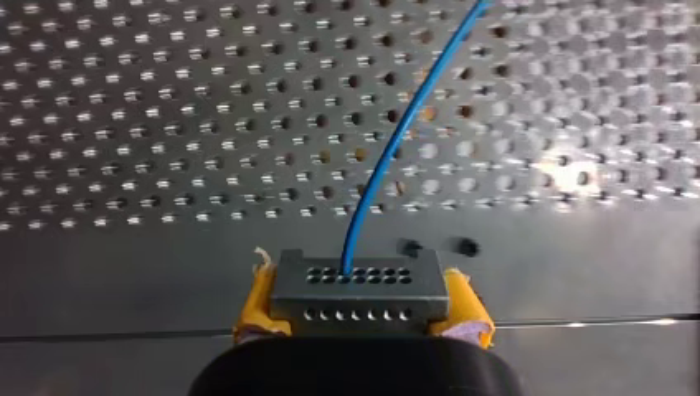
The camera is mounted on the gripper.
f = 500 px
hey which is further back, the spot at pixel 618,40 or the spot at pixel 61,329
The spot at pixel 61,329.
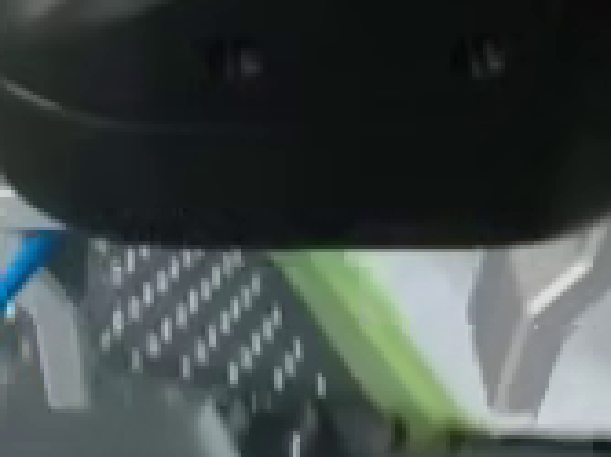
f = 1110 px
hey which is further back, the spot at pixel 367,327 or the spot at pixel 287,429
The spot at pixel 367,327.
